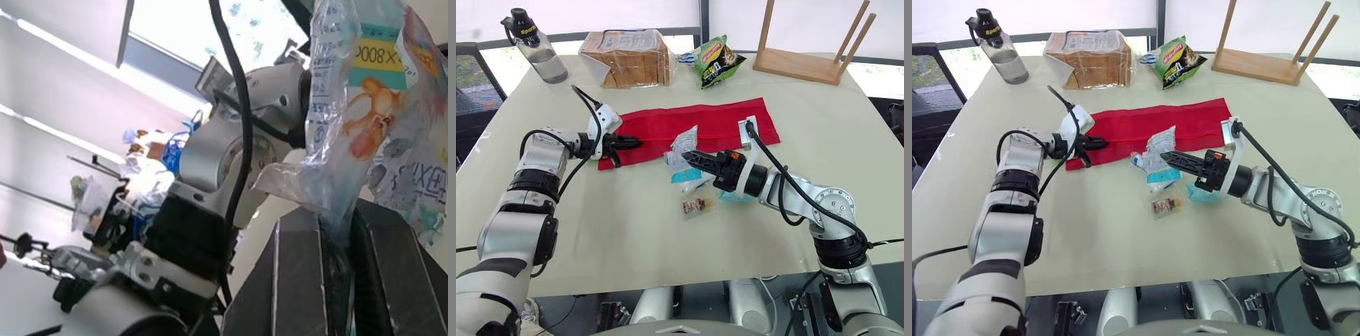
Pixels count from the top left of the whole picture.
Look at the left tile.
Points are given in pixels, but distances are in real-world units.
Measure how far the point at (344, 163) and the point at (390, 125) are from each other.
1.7 cm
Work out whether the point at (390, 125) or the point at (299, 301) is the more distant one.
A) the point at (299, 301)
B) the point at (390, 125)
B
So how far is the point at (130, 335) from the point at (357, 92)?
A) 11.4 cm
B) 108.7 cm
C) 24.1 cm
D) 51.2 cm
C
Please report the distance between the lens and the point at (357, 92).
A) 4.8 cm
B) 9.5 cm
B
